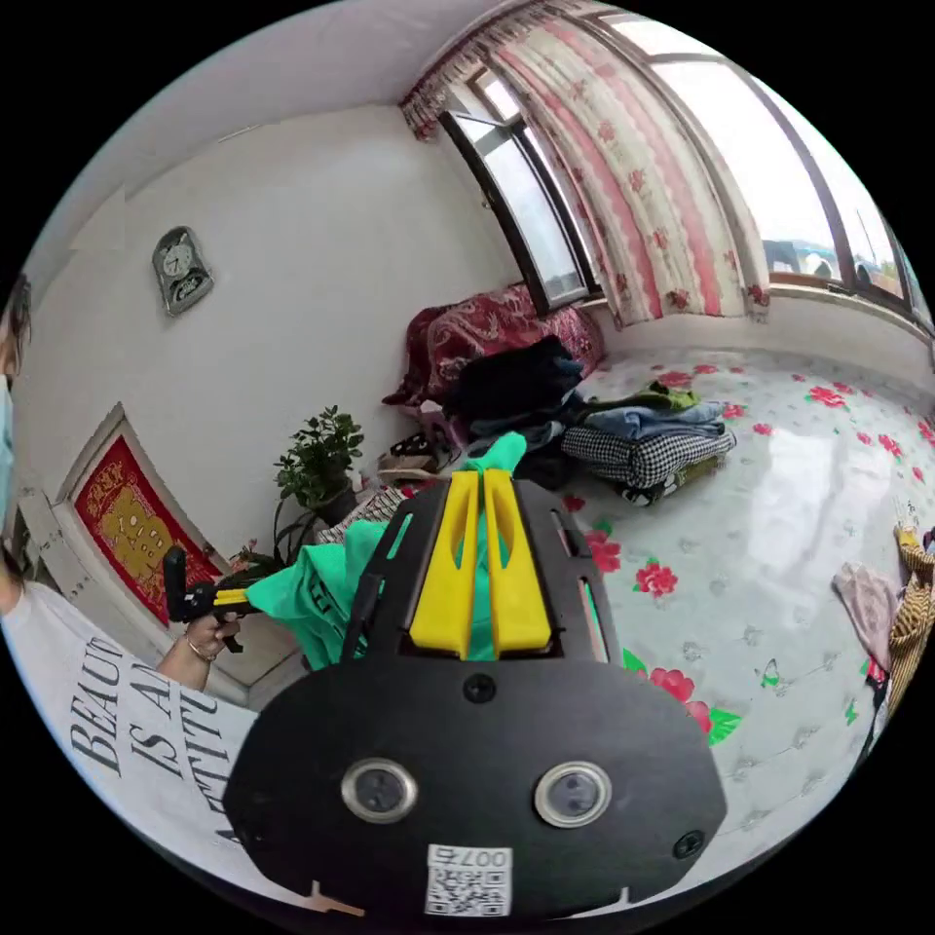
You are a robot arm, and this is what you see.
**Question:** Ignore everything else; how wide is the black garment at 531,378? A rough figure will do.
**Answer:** 7 inches.

